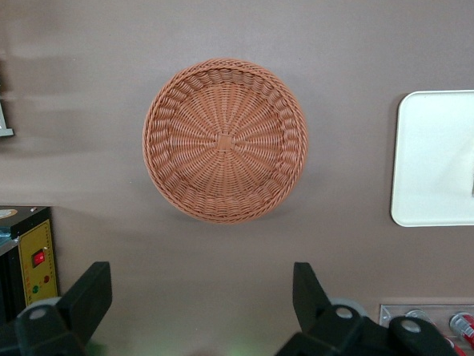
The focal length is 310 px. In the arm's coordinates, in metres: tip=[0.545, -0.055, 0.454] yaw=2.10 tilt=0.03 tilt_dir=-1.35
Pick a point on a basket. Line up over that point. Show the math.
Basket: at (223, 141)
Where the gripper would land: (227, 158)
Offset right in the picture ≈ -0.007 m
Offset up in the picture ≈ 0.034 m
Picture right, in the arm's axes = (cos(yaw), sin(yaw)) = (cos(2.10), sin(2.10)) = (-0.505, 0.863)
Picture up, in the arm's axes = (-sin(yaw), cos(yaw)) = (-0.863, -0.505)
Move = offset right × picture right + offset up × picture up = -0.007 × (-0.505, 0.863) + 0.034 × (-0.863, -0.505) = (-0.026, -0.023) m
Target = tip + move = (0.545, -0.055) + (-0.026, -0.023) = (0.519, -0.078) m
Distance to move = √((-0.026)² + (-0.023)²) = 0.035 m
Lined up before the move (within 0.02 m)? 0.035 ≥ 0.02, so no
